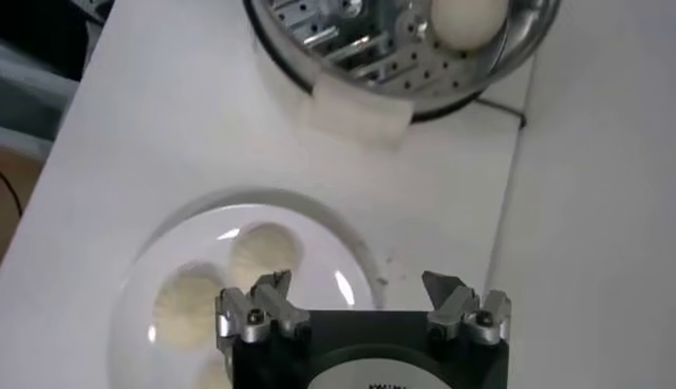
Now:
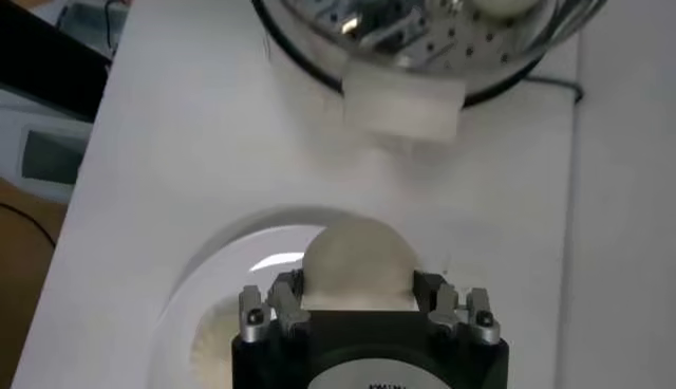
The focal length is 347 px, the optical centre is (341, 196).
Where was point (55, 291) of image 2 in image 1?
[25, 239]
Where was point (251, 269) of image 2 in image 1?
[216, 238]
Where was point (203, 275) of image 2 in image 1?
[171, 239]
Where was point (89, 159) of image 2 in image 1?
[70, 117]
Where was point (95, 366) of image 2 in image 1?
[58, 311]
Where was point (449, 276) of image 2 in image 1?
[393, 265]
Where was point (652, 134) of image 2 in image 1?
[577, 164]
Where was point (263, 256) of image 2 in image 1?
[228, 228]
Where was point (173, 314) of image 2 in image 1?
[139, 271]
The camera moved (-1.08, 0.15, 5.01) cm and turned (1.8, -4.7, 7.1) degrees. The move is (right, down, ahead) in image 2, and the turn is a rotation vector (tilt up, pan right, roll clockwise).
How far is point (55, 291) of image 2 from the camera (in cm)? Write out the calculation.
Match in image 1: (25, 239)
Lens distortion: small
Corrected for the turn = (25, 239) rotated by (-1.8, 4.7, -7.1) degrees = (80, 282)
Parallax in x = 80 − 55 = 25 px
Pixels from centre = 80 − 341 = -261 px
Depth = (focal length × move right − pixels from centre × move ahead) ÷ parallax = (347 × (-1.08) − (-261) × 5.01) ÷ 25 = (-374.76 − (-1307.61)) ÷ 25 = 932.85 ÷ 25 = 37.3 cm
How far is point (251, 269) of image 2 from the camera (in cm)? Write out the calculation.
Match in image 1: (216, 238)
Lens distortion: small
Corrected for the turn = (216, 238) rotated by (-1.8, 4.7, -7.1) degrees = (253, 261)
Parallax in y = 261 − 269 = -8 px, too small to triangulate
Depth ≈ 38.8 cm
